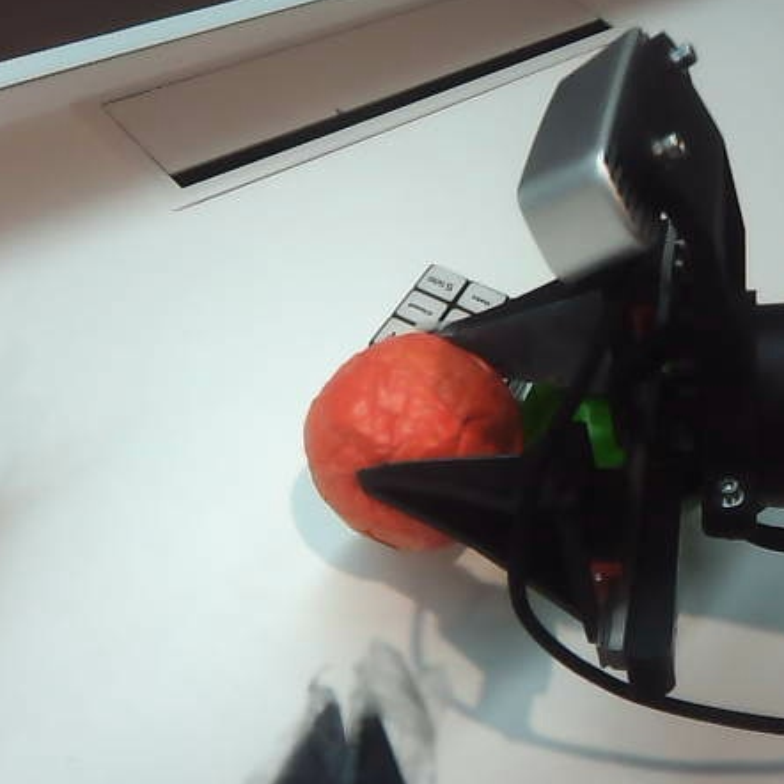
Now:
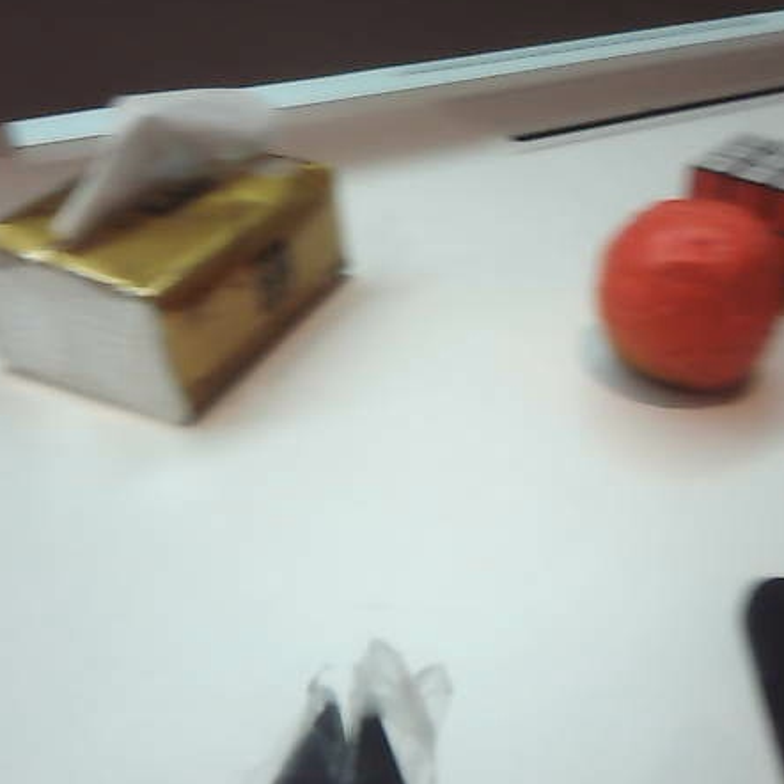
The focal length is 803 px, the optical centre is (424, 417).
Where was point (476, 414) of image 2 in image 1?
[135, 731]
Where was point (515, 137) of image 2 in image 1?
[176, 177]
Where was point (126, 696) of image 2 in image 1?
out of view
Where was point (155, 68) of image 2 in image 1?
out of view
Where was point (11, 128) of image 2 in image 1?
out of view
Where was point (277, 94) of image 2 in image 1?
out of view
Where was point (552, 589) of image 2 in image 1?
out of view
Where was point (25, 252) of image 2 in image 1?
out of view
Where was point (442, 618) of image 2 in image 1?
out of view
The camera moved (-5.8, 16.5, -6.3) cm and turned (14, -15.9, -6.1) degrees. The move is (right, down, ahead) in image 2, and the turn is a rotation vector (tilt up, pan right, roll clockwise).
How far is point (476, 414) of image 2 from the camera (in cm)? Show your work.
Same point in image 1: (135, 731)
Lens distortion: small
With the camera's turn undone = (135, 731) rotated by (-14, 15.9, 6.1) degrees = (305, 930)
Parallax in y = 930 − 414 = 516 px
Pixels from centre = 930 − 417 = 513 px
Depth = (focal length × move down − pixels from centre × move ahead) / parallax = (803 × 16.5 − 513 × (-6.3)) / 516 = (13249.5 − (-3231.9)) / 516 = 16481.4 / 516 = 31.9 cm
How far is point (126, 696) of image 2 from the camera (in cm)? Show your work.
Same point in image 1: out of view, so can't triangulate
Estimated depth ≈ 22.5 cm
